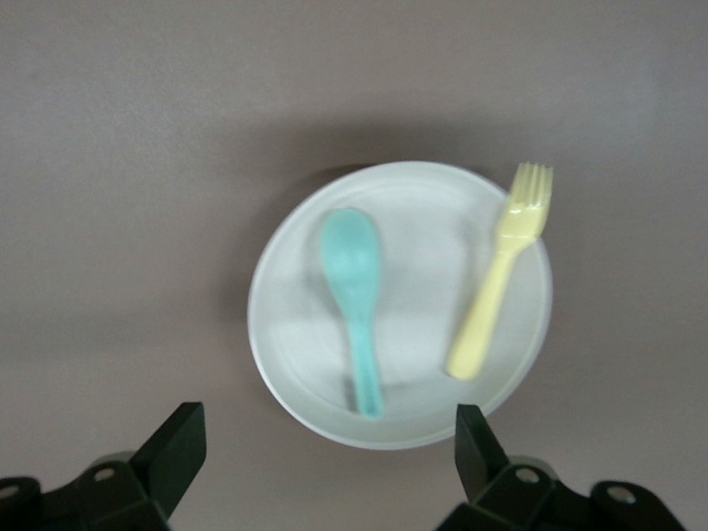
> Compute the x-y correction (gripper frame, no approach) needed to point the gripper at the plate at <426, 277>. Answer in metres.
right: 0.057m, up: 0.046m
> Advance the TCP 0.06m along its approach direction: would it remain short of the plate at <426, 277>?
yes
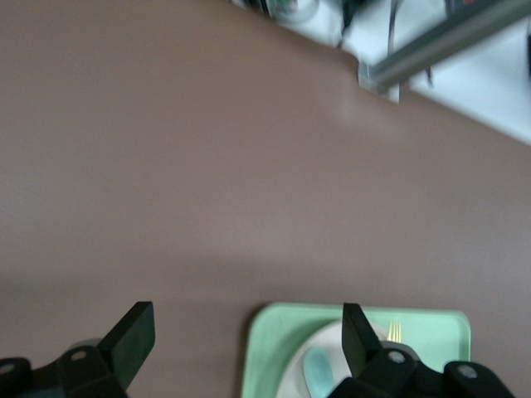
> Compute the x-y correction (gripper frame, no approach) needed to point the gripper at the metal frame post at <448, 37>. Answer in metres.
right: 0.211m, up: 0.228m
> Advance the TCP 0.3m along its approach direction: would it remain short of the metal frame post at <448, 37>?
no
